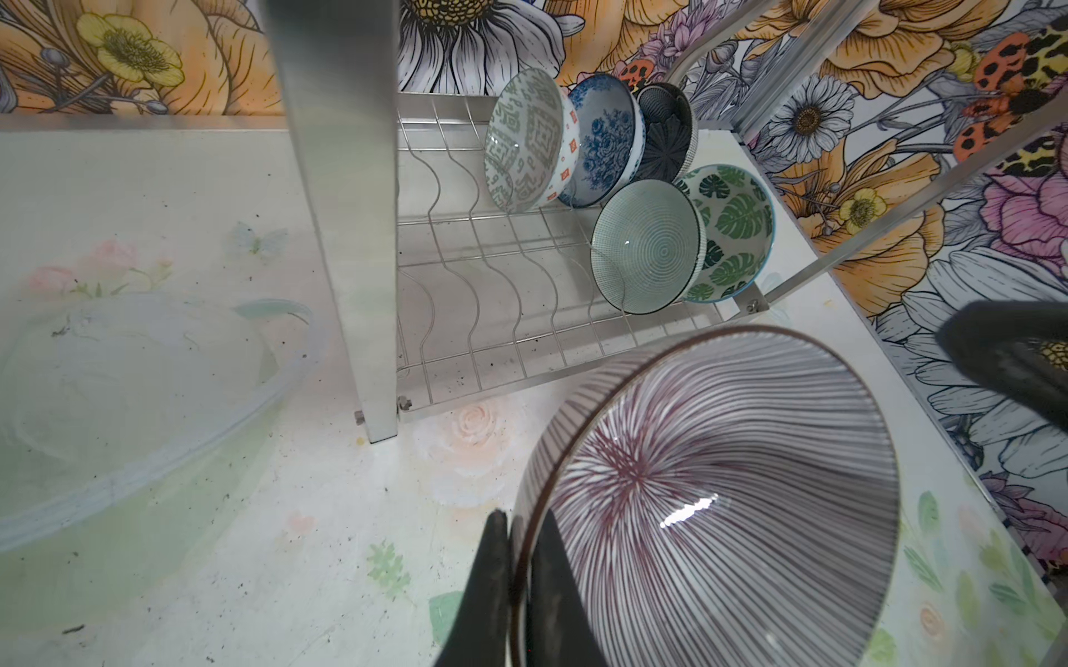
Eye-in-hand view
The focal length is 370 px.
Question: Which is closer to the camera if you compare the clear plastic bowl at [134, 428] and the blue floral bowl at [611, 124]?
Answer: The clear plastic bowl

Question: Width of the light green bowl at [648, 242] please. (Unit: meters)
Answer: 0.105 m

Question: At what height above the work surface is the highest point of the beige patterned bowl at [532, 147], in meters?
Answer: 0.131 m

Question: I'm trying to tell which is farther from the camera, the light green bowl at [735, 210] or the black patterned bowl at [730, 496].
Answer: The light green bowl

